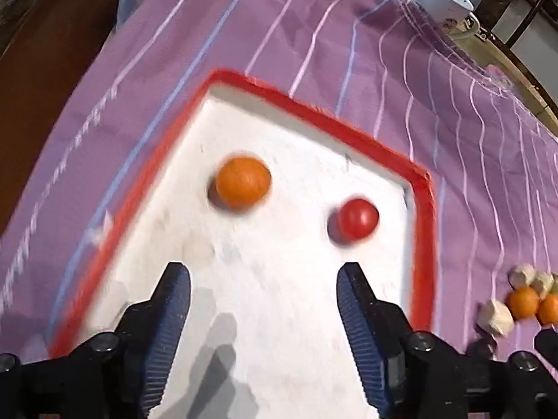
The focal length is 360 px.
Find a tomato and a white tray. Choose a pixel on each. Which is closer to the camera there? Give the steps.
Tomato: at (353, 219), depth ≈ 23.6 cm
White tray: at (424, 204), depth ≈ 27.9 cm
Compare the depths: 23.6 < 27.9
Closer: tomato
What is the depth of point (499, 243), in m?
0.312
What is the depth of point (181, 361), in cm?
17.9
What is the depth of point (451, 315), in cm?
25.5
